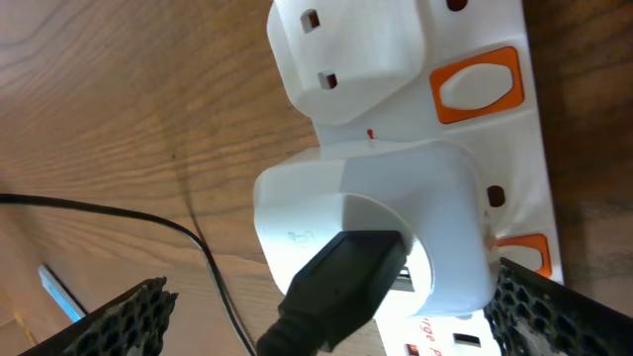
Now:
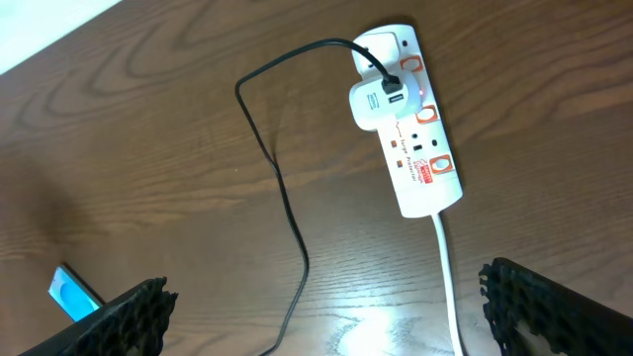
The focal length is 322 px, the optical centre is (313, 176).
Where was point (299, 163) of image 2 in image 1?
[231, 241]
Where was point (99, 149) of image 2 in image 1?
[15, 149]
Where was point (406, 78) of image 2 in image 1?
[430, 215]
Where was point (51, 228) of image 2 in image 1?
[22, 226]
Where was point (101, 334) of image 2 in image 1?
on the gripper
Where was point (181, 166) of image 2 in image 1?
[93, 195]
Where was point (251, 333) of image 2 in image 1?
out of view
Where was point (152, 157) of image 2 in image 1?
[62, 174]
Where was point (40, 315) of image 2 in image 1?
[52, 298]
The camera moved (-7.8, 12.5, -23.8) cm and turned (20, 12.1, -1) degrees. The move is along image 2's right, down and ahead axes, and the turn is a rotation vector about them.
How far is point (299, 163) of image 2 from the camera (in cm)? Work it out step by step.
In image 1: (231, 241)
Lens distortion: small
With the camera's turn undone = (231, 241) rotated by (-20, -12.1, 1) degrees = (130, 383)
Parallax in y = 383 - 163 = 220 px
Pixels from centre = 383 - 176 = 207 px
Depth = (focal length * move down - pixels from centre * move ahead) / parallax = (322 * 12.5 - 207 * (-23.8)) / 220 = (4025 - (-4926.6)) / 220 = 8951.6 / 220 = 40.7 cm
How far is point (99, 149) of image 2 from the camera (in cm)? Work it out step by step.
In image 1: (15, 149)
Lens distortion: small
With the camera's turn undone = (15, 149) rotated by (-20, -12.1, 1) degrees = (-160, 265)
Parallax in x = -160 - 99 = -259 px
Pixels from centre = -160 - 313 = -473 px
Depth = (focal length * move right - pixels from centre * move ahead) / parallax = (322 * (-7.8) - (-473) * (-23.8)) / (-259) = (-2511.6 - 11257.4) / (-259) = -13769 / (-259) = 53.2 cm
